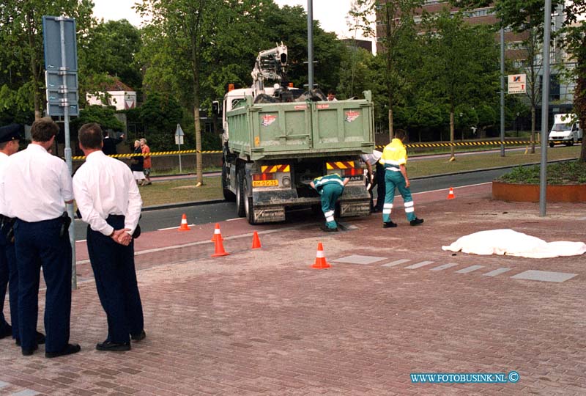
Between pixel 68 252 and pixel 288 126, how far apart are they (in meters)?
8.54

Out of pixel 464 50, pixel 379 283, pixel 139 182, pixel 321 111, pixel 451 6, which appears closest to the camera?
pixel 379 283

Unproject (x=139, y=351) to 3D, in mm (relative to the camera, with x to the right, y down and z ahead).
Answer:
(-1359, 1359, 6301)

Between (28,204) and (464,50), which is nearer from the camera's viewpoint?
(28,204)

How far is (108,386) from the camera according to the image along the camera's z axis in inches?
211

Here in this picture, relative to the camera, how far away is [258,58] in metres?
19.0

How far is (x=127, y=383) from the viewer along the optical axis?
542cm

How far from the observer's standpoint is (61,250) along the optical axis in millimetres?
6148

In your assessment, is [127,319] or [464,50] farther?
[464,50]

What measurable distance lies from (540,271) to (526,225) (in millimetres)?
4414

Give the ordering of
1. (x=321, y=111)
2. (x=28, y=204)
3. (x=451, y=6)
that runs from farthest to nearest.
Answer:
(x=451, y=6) > (x=321, y=111) > (x=28, y=204)

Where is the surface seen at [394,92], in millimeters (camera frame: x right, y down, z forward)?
(7364, -7629, 51625)

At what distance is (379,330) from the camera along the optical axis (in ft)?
22.0

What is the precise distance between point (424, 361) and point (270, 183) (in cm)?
919

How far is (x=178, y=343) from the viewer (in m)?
6.50

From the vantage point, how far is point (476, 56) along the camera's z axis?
35500 millimetres

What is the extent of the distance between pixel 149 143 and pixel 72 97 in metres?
38.8

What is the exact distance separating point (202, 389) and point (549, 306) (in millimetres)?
3978

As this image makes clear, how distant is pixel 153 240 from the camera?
14.1m

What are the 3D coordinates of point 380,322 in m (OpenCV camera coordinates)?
(0.86, 1.22, 6.99)

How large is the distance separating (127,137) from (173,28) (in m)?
24.4

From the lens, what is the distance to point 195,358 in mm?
6000

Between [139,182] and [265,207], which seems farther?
[139,182]
